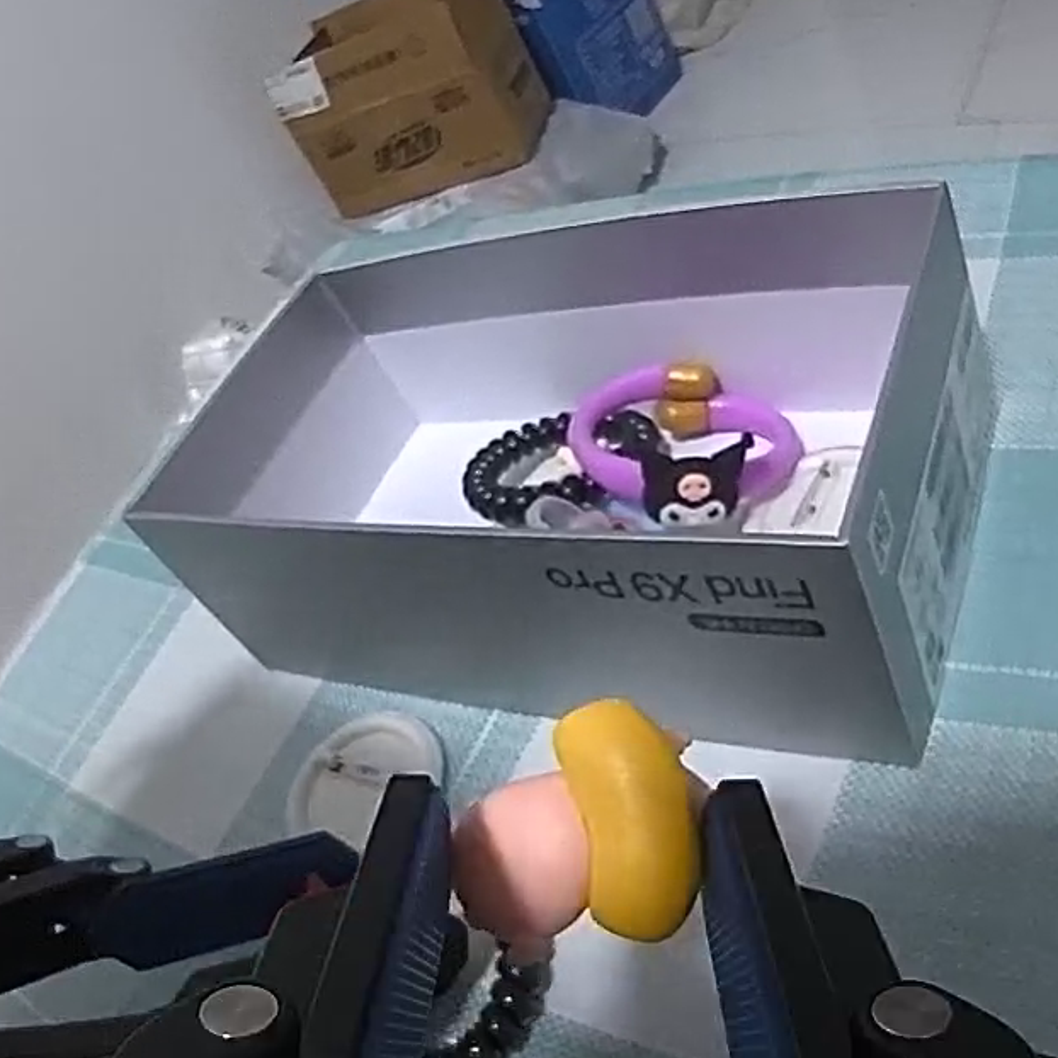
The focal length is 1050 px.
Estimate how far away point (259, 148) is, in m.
1.196
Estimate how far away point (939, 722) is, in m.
0.185
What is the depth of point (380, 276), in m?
0.280
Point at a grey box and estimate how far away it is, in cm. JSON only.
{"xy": [431, 611], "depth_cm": 20.8}
